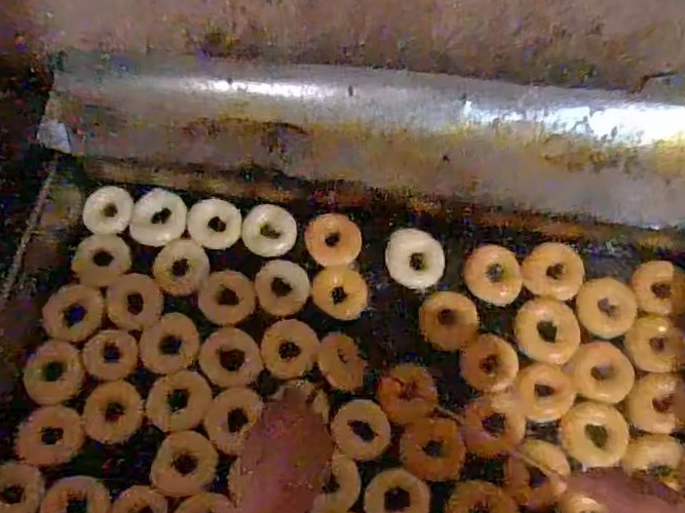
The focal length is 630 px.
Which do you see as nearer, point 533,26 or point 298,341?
point 533,26

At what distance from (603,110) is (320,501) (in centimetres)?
56.6

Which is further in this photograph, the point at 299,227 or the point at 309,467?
the point at 299,227

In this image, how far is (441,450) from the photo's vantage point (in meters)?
0.734

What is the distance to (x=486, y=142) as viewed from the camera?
781 mm

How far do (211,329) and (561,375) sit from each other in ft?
1.440

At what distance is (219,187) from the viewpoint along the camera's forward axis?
85.6 cm

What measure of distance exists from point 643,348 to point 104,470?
66.6 cm

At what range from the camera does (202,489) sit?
2.409 ft

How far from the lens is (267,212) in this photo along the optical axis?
2.812 ft

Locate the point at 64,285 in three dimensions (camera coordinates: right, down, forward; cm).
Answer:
(-35.1, 3.8, 81.8)

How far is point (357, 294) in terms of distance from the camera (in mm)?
814

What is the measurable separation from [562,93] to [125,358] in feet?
2.029

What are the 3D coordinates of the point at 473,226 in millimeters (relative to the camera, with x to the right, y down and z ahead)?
(168, -38, 805)

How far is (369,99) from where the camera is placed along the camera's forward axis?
2.544 feet

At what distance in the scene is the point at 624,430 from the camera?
71.5 centimetres

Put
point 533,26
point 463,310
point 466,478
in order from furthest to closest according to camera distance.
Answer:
point 463,310, point 466,478, point 533,26

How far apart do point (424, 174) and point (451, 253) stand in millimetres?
107

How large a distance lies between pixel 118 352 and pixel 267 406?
19.8 cm

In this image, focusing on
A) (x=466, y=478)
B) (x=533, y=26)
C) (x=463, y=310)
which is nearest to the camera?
(x=533, y=26)

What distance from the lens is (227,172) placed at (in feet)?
2.773

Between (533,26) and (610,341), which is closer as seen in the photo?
(533,26)

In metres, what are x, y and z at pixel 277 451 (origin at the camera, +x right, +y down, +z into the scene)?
(-0.076, 0.231, 0.744)
